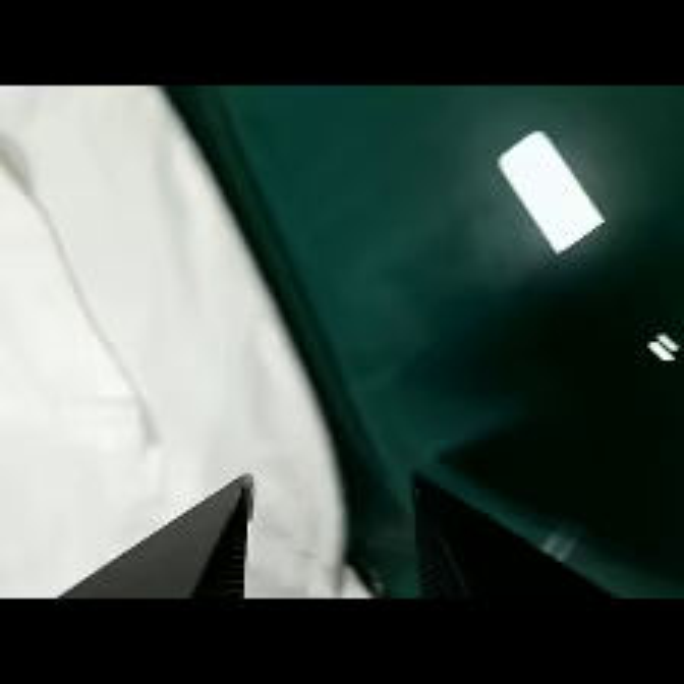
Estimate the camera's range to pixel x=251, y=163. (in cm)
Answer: 16.0 cm
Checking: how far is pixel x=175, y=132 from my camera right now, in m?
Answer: 0.167 m
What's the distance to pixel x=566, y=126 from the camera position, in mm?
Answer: 117 mm
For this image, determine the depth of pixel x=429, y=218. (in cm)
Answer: 14.0 cm
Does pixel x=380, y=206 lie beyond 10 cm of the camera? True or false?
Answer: true
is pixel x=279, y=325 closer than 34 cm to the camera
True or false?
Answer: true
